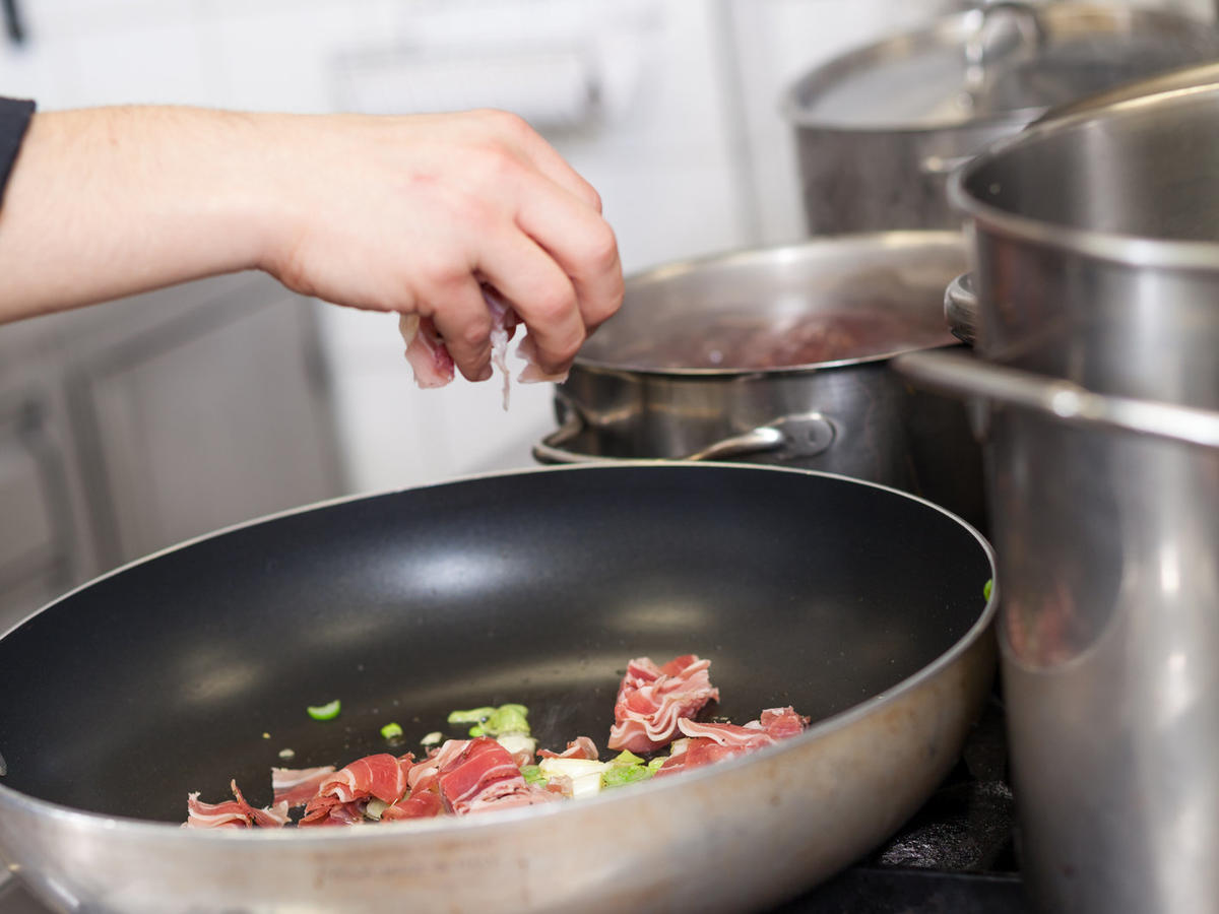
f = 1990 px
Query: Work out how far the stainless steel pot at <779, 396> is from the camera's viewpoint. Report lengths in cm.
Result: 108 cm
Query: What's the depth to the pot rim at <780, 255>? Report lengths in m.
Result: 1.35 m
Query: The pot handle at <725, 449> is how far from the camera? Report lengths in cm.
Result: 110 cm
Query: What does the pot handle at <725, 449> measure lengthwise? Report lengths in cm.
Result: 16 cm
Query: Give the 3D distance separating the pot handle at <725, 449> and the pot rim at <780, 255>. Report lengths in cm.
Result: 28 cm
